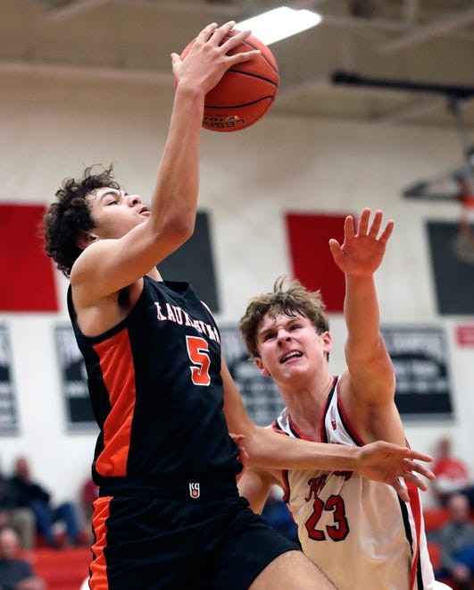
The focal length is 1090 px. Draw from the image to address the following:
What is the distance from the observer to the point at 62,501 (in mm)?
13797

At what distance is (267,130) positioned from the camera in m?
16.8

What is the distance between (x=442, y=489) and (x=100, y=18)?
27.4ft

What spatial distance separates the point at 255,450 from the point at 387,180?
13.6 metres

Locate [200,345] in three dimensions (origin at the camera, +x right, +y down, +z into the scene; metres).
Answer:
(-0.13, 0.18, 3.96)

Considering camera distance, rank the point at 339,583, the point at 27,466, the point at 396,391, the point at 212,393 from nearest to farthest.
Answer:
the point at 212,393
the point at 339,583
the point at 27,466
the point at 396,391

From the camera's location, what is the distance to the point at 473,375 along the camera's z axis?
17.5 m

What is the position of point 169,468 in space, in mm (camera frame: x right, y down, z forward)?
(-231, 591, 3721)

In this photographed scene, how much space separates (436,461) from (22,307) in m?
6.63

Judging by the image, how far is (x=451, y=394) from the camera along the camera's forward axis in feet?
56.2

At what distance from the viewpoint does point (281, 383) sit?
193 inches

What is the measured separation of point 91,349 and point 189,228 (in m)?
0.62

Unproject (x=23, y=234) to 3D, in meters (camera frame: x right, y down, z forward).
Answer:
(-2.77, -0.78, 14.16)

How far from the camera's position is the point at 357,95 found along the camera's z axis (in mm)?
17719

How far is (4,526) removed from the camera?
40.4 ft

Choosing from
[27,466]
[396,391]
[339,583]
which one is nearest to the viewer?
[339,583]

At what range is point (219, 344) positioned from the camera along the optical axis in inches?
161

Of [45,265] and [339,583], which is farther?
[45,265]

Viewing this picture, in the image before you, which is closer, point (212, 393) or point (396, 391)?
point (212, 393)

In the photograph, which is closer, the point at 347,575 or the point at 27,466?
the point at 347,575

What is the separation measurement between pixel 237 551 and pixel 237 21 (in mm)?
11922

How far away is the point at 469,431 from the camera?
56.0 feet

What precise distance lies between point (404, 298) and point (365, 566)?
42.0 ft
